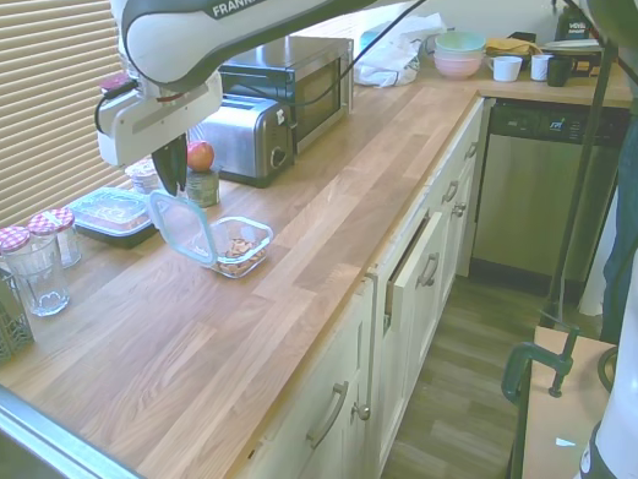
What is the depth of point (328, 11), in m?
0.38
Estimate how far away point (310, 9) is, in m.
0.38
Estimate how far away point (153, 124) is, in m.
0.60
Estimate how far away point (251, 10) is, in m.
0.39
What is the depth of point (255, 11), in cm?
39.4
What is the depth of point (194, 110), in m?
0.66
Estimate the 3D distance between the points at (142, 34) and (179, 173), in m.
0.29
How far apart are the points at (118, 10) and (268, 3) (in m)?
0.22
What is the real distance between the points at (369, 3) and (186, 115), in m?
0.33
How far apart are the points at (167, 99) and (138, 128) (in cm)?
4.9
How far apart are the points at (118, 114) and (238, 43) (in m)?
0.21
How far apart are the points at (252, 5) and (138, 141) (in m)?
0.27
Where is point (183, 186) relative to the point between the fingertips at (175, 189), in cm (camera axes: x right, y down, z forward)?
1.2, -0.4, -0.5
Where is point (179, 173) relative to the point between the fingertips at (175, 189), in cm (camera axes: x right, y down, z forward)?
1.0, -2.3, -2.4
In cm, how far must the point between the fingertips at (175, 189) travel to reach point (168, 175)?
4.0
